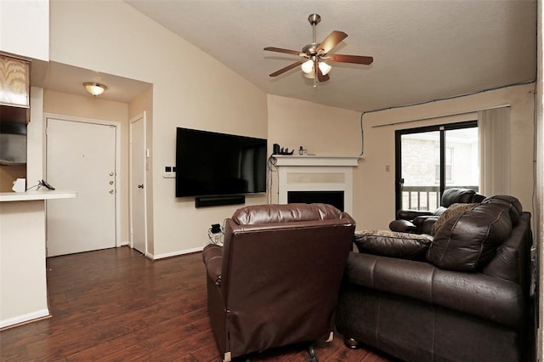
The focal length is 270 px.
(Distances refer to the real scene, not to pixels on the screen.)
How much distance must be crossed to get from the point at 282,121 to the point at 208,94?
5.20 ft

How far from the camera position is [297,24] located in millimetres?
3127

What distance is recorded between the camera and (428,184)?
4.96 m

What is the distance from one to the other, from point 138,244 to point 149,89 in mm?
2311

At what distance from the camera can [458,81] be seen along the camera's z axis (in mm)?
3928

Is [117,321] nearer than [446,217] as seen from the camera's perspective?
Yes

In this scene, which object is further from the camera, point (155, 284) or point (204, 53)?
point (204, 53)

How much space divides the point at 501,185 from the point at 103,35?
225 inches

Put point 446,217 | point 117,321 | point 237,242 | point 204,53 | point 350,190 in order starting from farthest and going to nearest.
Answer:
1. point 350,190
2. point 204,53
3. point 446,217
4. point 117,321
5. point 237,242

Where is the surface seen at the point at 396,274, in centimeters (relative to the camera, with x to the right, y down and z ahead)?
(69, 52, 150)

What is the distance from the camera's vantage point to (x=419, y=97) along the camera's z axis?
15.2ft

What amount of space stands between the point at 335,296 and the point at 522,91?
4324 millimetres

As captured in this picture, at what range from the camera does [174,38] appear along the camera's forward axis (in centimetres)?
382

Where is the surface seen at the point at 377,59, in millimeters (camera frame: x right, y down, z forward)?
(1410, -1625, 3598)

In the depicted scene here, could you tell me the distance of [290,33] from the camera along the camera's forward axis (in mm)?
3316

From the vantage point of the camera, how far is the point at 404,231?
3320mm

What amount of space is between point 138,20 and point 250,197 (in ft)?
9.98

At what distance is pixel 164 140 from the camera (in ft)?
12.3

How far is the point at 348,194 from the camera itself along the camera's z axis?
5.37 metres

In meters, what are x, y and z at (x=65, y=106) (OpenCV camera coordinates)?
(-2.99, -1.08, 3.91)

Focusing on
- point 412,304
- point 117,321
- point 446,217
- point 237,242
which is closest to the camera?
point 237,242

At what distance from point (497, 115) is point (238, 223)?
455cm
